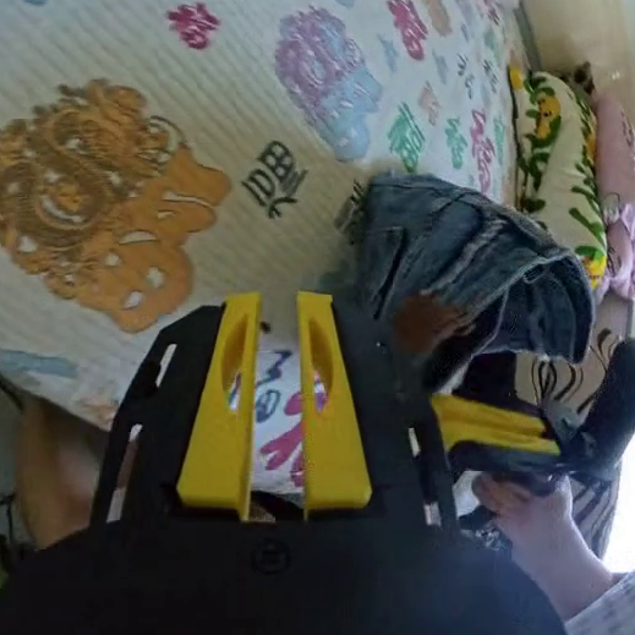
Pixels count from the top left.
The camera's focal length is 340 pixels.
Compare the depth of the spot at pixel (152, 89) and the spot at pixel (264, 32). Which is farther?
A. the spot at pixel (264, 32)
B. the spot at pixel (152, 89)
A.
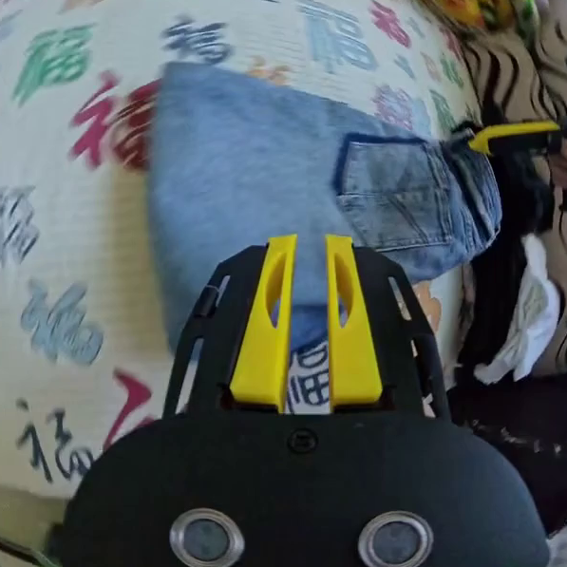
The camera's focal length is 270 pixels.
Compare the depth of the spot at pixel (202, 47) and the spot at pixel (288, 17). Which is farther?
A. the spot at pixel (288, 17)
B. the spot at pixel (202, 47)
A.
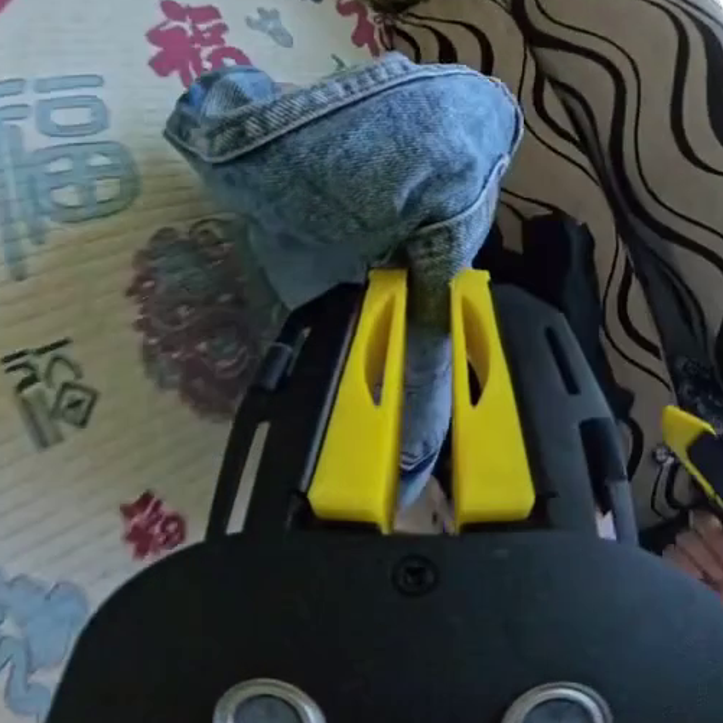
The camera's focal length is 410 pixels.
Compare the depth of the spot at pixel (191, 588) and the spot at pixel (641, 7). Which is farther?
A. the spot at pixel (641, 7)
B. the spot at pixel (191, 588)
A.
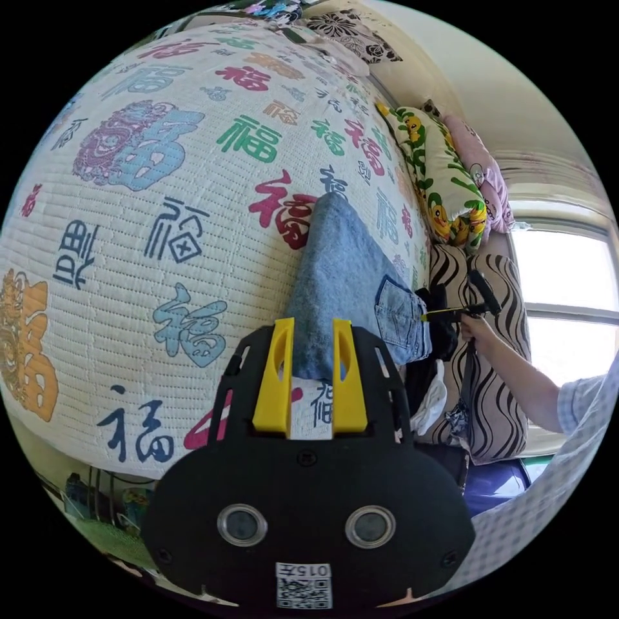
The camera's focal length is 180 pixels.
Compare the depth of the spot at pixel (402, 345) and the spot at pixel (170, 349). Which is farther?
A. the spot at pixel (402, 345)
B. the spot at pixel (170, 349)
A.
